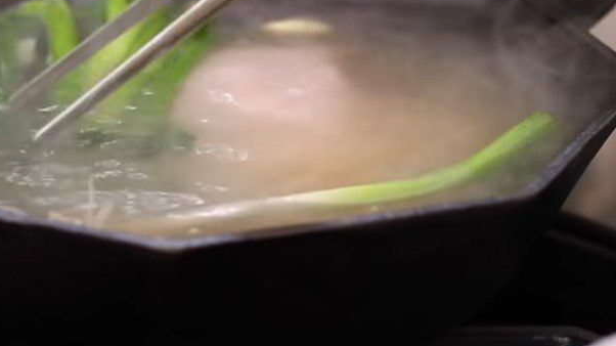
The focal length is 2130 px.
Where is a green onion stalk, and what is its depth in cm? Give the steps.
Position in the image: (395, 188)
Endpoints: (165, 219), (555, 133)
Span in pixels = √((555 - 165)² + (219 - 133)²) = 399 px
Actual span ≈ 11.6 cm
Distance = focal length · actual span / span in pixels = 2130 · 11.6 / 399 = 61.9 cm
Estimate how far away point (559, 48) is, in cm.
69.7
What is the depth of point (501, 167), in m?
0.626
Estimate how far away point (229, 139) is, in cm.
67.7
